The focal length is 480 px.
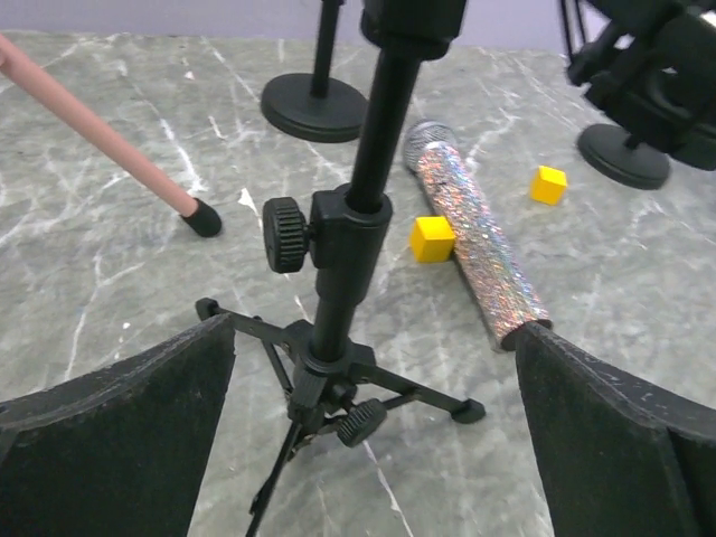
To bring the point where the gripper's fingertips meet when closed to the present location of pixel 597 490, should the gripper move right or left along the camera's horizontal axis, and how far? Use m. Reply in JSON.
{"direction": "right", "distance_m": 0.040}

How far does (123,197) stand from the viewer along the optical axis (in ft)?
1.18

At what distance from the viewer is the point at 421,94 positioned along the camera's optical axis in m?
0.57

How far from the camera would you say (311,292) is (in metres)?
0.33

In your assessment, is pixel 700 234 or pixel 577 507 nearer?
pixel 577 507

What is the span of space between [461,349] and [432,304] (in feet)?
0.13

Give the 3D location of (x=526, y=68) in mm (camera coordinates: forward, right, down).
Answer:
(703, 252, -299)

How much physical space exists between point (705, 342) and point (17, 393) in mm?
467

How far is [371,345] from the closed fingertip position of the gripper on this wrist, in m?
0.16

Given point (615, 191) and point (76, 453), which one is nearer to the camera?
point (76, 453)

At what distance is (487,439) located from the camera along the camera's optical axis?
0.911ft

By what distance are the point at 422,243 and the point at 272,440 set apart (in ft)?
0.58

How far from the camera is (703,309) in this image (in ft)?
1.30

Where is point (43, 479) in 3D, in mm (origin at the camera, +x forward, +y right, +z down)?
(71, -44, 30)

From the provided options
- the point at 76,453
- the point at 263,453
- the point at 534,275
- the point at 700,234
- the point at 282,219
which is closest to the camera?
the point at 76,453

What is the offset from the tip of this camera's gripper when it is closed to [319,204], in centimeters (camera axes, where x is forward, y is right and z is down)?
(-1.1, -1.6, -3.7)

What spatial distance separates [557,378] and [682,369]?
31.2 cm

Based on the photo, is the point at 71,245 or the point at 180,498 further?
the point at 71,245

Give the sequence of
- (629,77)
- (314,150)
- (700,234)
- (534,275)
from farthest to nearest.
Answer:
(700,234), (314,150), (534,275), (629,77)

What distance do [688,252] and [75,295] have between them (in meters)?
0.52

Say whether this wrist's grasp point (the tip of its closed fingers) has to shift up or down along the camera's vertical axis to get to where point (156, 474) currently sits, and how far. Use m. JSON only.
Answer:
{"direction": "down", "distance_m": 0.025}

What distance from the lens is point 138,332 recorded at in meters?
0.29

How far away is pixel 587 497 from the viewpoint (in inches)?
3.60

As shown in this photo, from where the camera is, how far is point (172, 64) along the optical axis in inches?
19.83

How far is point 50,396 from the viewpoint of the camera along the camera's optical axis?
8.9 centimetres

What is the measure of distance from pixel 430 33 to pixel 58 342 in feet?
0.87

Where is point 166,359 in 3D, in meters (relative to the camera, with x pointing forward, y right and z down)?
(0.108, -0.042, 0.020)
